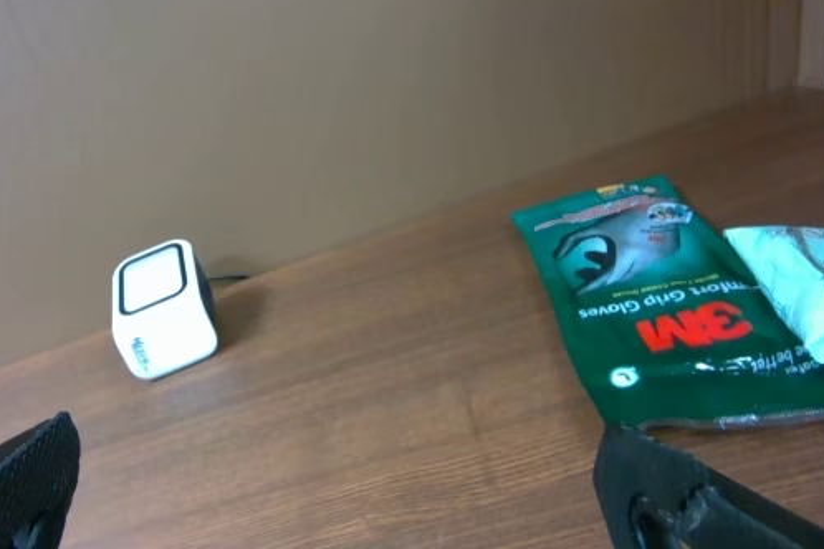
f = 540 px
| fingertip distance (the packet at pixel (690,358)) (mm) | 295 |
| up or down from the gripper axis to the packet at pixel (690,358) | down |
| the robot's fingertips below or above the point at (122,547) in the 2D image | above |
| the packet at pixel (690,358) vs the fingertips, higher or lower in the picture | higher |
